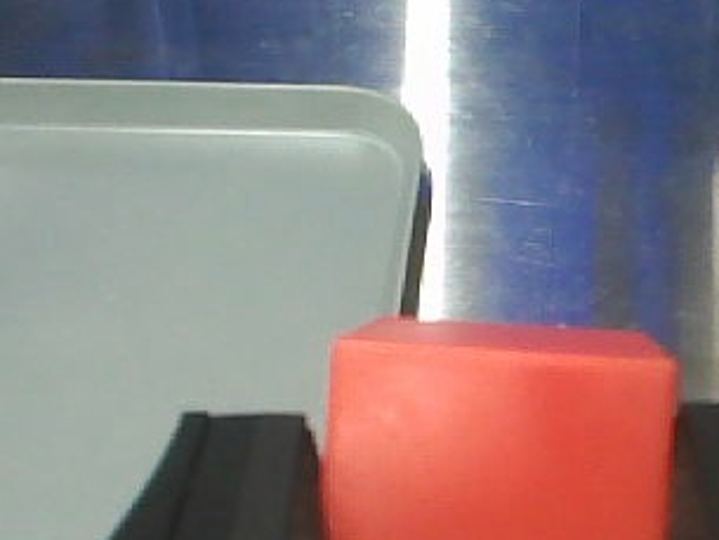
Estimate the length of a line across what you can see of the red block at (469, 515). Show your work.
True size ≈ 3.1 cm
Endpoints: (323, 507), (669, 528)
Size in pixels = sqrt((669 - 323)^2 + (528 - 507)^2) = 347 px
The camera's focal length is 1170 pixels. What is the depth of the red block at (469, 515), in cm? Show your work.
Depth = focal length * true size / size in pixels = 1170 * 3.1 / 347 = 10.5 cm
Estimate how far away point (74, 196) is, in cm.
41.8
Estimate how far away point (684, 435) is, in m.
0.11
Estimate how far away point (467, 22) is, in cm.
50.2
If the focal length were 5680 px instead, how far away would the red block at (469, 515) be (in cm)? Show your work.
Depth = focal length * true size / size in pixels = 5680 * 3.1 / 347 = 50.7 cm
